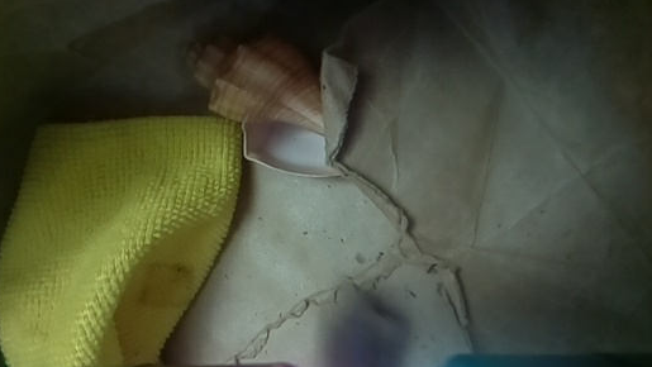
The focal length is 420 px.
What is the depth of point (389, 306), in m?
0.140
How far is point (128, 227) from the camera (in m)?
0.123
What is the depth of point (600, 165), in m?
0.121
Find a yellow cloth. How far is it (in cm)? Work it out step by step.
Pixel: (123, 208)
Edges: (0, 251), (217, 251)
Apparent span = 217 - 0 = 217 px
Actual span ≈ 6.7 cm
Distance from the camera = focal length * actual span / apparent span = 420 * 6.7 / 217 = 13.0 cm
